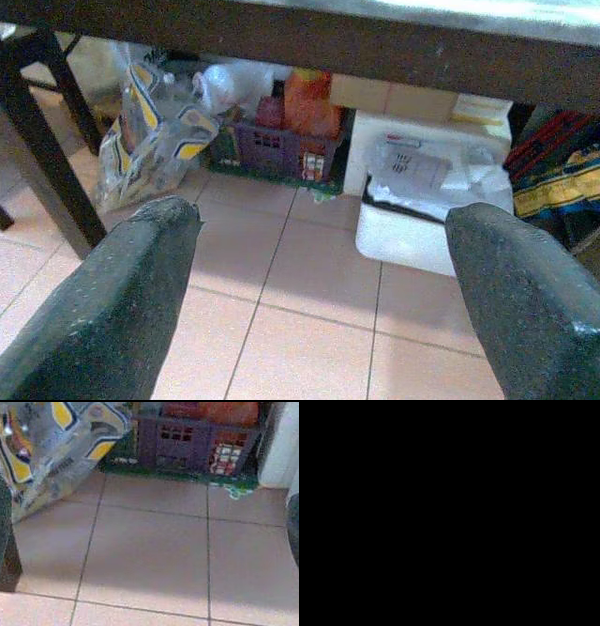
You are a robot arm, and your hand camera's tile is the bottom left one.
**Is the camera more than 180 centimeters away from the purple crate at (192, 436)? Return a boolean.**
false

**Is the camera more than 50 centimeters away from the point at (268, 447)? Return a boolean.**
true

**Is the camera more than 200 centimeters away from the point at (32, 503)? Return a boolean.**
false

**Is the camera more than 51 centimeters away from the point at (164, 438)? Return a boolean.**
true

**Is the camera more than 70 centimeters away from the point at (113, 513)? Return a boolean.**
true

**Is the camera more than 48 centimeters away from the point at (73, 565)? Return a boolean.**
true

